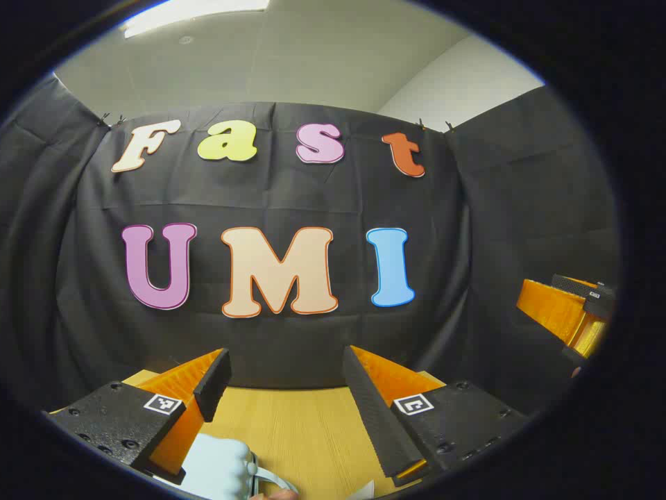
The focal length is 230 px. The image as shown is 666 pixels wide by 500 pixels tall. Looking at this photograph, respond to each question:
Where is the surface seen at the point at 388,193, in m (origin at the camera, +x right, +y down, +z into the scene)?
(0.217, -0.238, 0.798)

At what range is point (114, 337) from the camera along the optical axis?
0.460m

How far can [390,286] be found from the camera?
0.711 meters

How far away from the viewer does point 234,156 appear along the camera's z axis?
695mm

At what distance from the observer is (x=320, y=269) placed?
25.85 inches

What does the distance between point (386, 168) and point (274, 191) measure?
458 mm

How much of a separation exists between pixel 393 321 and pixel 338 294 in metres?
0.229

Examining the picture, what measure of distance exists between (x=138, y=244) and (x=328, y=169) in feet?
2.385

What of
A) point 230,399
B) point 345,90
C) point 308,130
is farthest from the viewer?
point 345,90

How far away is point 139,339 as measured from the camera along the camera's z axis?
49.3 cm

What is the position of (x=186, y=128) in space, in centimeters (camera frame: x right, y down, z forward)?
(-60.0, -61.7, 67.2)

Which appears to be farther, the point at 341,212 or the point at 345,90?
the point at 345,90

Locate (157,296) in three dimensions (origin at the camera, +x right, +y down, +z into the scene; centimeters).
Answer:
(-54.3, 17.0, 52.2)

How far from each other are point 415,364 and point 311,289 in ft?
1.713

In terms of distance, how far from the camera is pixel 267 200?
2.186 feet

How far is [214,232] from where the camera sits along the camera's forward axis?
0.598 metres

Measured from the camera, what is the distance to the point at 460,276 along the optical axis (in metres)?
0.767

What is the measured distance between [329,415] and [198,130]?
1.230 meters

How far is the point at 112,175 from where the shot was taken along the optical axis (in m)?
0.513

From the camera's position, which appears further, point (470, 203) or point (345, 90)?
point (345, 90)

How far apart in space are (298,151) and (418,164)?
21.78 inches

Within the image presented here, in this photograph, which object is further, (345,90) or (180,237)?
(345,90)

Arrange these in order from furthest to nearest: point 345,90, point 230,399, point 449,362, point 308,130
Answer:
point 345,90
point 308,130
point 449,362
point 230,399
